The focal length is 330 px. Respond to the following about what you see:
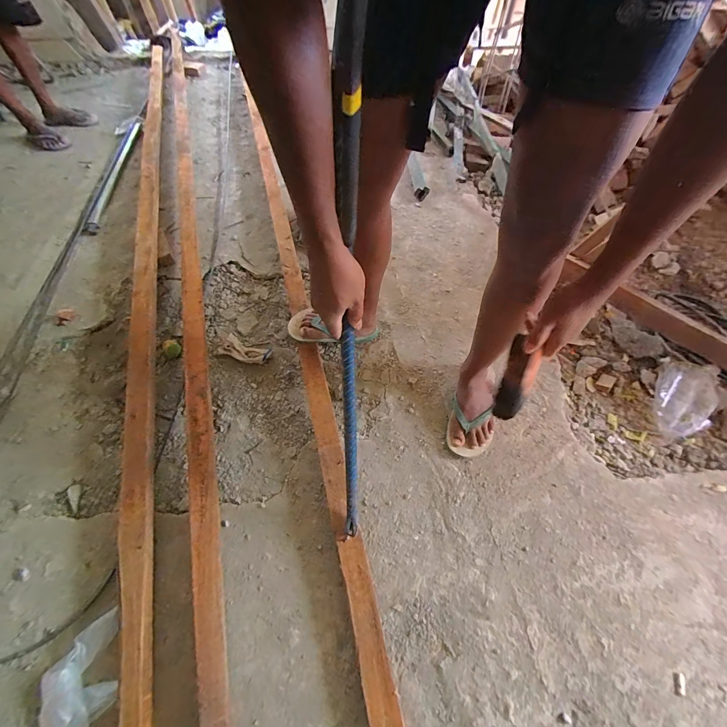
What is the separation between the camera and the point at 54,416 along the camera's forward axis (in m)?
0.89

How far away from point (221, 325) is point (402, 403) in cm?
64.4

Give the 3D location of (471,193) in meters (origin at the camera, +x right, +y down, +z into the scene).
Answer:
(0.466, -0.729, 1.408)

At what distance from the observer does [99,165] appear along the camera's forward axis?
1.49 m

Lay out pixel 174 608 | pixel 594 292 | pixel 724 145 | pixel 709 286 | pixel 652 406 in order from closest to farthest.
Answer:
1. pixel 724 145
2. pixel 594 292
3. pixel 174 608
4. pixel 652 406
5. pixel 709 286

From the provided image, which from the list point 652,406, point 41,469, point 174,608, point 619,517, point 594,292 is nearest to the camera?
point 594,292

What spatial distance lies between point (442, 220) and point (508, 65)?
104.5 centimetres

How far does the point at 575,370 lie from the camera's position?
3.158 ft

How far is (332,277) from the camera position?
396 mm

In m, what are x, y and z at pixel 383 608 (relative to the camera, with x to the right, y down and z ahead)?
(0.040, 0.498, 0.666)

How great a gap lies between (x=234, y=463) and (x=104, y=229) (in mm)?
1080

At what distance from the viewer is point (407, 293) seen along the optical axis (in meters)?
1.10

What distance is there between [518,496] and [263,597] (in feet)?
1.97

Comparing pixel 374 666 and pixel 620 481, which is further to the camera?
pixel 620 481

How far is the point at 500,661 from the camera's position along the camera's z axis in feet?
2.01

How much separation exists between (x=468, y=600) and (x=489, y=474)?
0.871 ft

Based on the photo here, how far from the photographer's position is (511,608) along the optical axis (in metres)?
0.66

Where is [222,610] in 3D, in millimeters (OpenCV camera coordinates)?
(-281, 491, 652)

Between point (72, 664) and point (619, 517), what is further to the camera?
point (619, 517)

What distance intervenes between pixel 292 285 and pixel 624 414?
40.98 inches

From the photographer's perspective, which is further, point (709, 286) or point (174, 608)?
point (709, 286)

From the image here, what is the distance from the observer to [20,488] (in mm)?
796

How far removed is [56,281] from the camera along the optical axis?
1.10 metres
